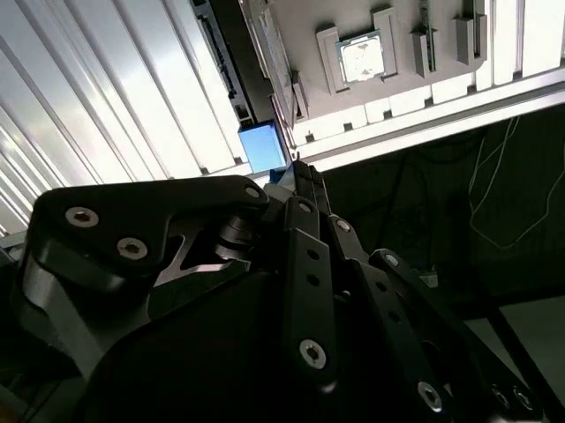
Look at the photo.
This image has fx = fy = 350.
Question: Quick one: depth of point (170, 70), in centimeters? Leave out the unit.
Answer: 32.5

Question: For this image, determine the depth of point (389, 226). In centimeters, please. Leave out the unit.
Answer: 143.1

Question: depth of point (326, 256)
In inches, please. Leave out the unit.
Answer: 3.9

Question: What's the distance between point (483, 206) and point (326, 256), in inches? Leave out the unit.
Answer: 59.3

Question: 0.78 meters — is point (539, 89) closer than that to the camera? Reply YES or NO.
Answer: YES.

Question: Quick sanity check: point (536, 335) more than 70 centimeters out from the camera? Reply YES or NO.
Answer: YES.

